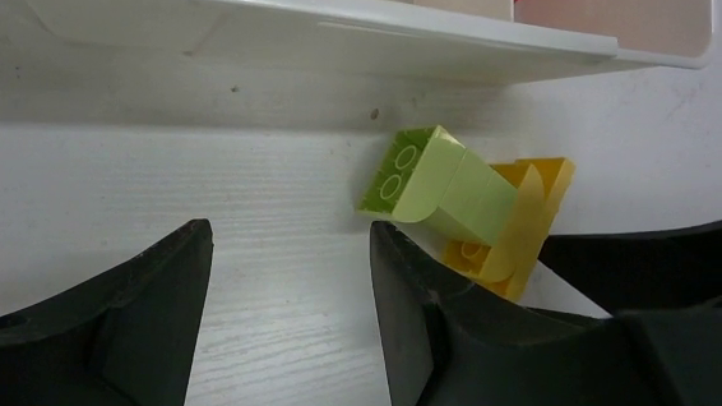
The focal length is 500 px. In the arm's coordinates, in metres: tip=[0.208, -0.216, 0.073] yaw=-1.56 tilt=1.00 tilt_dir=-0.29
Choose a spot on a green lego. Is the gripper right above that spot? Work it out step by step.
Green lego: at (431, 181)
Where the gripper would land: (234, 221)
Offset right in the image ≈ 0.079 m
Offset up in the image ≈ 0.016 m
Image right, in the arm's axes = (cos(yaw), sin(yaw)) = (cos(-1.56), sin(-1.56)) = (0.011, -1.000)
Image up, in the arm's axes = (-sin(yaw), cos(yaw)) = (1.000, 0.011)
Move = offset right * image right + offset up * image up = 0.079 * (0.011, -1.000) + 0.016 * (1.000, 0.011) = (0.017, -0.079) m
Goal = tip + move = (0.208, -0.216) + (0.017, -0.079) = (0.225, -0.295) m
Length of the move = sqrt(0.017^2 + (-0.079)^2) = 0.081 m
Lined up (within 0.02 m)? 0.081 >= 0.02, so no
